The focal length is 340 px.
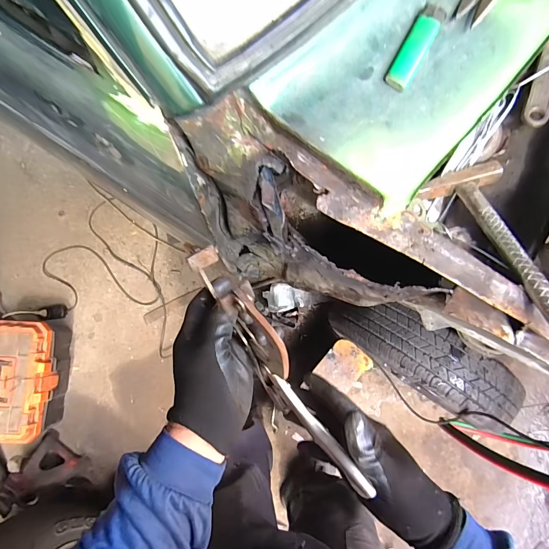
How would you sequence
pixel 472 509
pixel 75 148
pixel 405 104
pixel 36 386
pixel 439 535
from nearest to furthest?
pixel 439 535 < pixel 405 104 < pixel 75 148 < pixel 36 386 < pixel 472 509

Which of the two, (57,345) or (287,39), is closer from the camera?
(287,39)

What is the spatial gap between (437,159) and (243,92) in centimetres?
21.3

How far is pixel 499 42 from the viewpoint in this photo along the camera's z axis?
1.149 feet

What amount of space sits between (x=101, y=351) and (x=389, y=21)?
1365 mm

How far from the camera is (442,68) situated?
345 mm

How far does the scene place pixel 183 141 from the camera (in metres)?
0.369

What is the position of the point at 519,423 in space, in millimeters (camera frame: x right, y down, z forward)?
(1021, 627, 1376)

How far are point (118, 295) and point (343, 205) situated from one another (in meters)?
1.223

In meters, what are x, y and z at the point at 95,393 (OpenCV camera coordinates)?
(-0.694, 0.463, 1.288)

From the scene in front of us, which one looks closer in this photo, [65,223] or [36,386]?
[36,386]

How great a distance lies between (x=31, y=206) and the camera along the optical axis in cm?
143.7

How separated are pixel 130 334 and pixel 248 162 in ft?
3.820

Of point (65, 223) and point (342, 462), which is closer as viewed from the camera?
point (342, 462)

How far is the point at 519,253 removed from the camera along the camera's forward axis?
1.242ft

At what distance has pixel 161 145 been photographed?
1.177 feet

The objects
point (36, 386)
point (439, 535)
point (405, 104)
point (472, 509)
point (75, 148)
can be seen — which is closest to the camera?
point (439, 535)

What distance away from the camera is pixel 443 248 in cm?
37.0

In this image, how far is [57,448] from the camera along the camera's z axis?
3.977 feet

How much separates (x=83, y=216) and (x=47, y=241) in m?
0.173

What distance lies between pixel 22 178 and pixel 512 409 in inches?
74.03

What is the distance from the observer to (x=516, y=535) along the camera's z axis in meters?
1.283

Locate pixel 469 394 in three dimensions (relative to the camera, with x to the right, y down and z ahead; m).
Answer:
(0.425, 0.264, 0.722)
